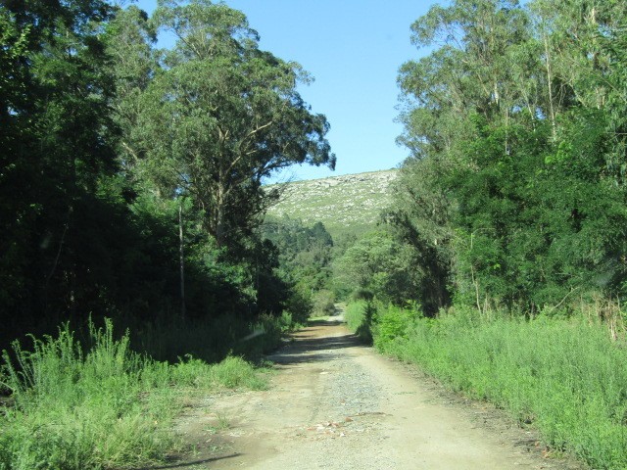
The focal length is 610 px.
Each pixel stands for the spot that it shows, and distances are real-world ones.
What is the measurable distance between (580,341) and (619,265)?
6.85 meters

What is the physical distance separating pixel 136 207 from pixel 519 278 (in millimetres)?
14807

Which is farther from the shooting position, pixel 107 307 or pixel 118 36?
pixel 118 36

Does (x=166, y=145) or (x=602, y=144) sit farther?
(x=166, y=145)

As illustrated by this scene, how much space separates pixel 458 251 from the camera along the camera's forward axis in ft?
76.9

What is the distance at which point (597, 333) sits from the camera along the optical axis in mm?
10555

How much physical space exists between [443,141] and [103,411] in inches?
1303

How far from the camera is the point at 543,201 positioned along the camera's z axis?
740 inches

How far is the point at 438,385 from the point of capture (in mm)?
13383

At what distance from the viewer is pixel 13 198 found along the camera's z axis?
11.9 metres

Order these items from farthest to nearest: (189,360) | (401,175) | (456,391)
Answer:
(401,175), (189,360), (456,391)

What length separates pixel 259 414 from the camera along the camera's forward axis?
10.2 meters

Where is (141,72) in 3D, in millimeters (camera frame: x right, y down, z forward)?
(-10935, -10312, 39062)

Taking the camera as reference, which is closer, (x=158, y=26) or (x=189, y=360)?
(x=189, y=360)

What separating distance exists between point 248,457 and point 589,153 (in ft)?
43.2

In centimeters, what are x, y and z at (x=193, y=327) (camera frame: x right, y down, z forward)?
(-441, 340, 2255)

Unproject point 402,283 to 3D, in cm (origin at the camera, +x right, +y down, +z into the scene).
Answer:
(722, 395, 5003)

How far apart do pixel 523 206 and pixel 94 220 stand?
46.0 feet

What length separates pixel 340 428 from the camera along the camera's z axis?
879cm

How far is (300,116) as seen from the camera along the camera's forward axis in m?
35.4

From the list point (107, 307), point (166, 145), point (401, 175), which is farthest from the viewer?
point (401, 175)

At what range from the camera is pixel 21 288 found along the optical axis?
484 inches

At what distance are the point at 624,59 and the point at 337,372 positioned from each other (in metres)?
10.3
